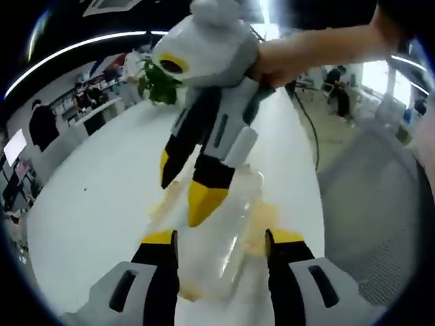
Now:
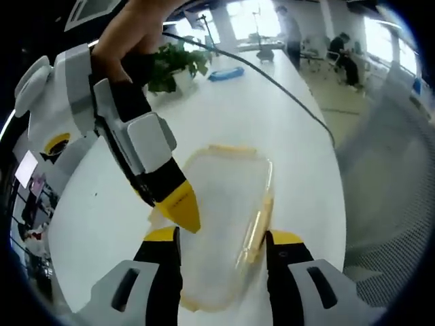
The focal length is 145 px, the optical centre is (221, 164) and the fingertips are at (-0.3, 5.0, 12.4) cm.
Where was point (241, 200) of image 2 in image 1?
[235, 206]
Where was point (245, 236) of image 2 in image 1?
[237, 236]
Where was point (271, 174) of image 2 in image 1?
[262, 187]
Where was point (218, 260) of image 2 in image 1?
[213, 256]
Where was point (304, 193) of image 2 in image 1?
[289, 205]
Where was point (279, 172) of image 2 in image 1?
[268, 186]
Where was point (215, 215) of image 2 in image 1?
[211, 217]
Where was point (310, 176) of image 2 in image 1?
[294, 192]
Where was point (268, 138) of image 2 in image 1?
[260, 157]
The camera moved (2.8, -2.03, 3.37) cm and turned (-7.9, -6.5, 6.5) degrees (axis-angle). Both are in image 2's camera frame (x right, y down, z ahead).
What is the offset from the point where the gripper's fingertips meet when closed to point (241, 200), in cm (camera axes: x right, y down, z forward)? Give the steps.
Same point in image 1: (235, 206)
Lens distortion: small
With the camera's turn undone = (235, 206) rotated by (7.9, 6.5, -6.5) degrees = (255, 183)
Shift in y = 183 − 200 = -17 px
Pixels from centre = 183 − 164 = 19 px
Depth = (focal length × move down − pixels from centre × move ahead) ÷ shift = (145 × (-2.03) − 19 × 3.37) ÷ (-17) = (-294.35 − 64.03) ÷ (-17) = -358.38 ÷ (-17) = 21.1 cm
Right of the camera = (x − centre x) × depth ÷ focal length = (241 − 221) × 21.1 ÷ 145 = 2.9 cm
Down from the camera = (y − centre y) × depth ÷ focal length = (200 − 164) × 21.1 ÷ 145 = 5.2 cm
Offset = (right, down, depth) − fingertips = (2.9, 5.2, 21.1) − (-0.3, 5.0, 12.4) = (3.2, 0.2, 8.7) cm
Between the fingers? no
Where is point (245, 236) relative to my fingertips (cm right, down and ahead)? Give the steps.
Same point in image 1: (237, 236)
Lens distortion: small
With the camera's turn undone = (237, 236) rotated by (7.9, 6.5, -6.5) degrees = (259, 211)
Shift in y = 211 − 236 = -25 px
Pixels from centre = 211 − 164 = 47 px
Depth = (focal length × move down − pixels from centre × move ahead) ÷ shift = (145 × (-2.03) − 47 × 3.37) ÷ (-25) = (-294.35 − 158.39) ÷ (-25) = -452.74 ÷ (-25) = 18.1 cm
Right of the camera ≈ 3.2 cm
Down from the camera ≈ 9.9 cm
Offset = (right, down, depth) − fingertips = (3.2, 9.9, 18.1) − (-0.3, 5.0, 12.4) = (3.5, 4.9, 5.7) cm
Between the fingers? no
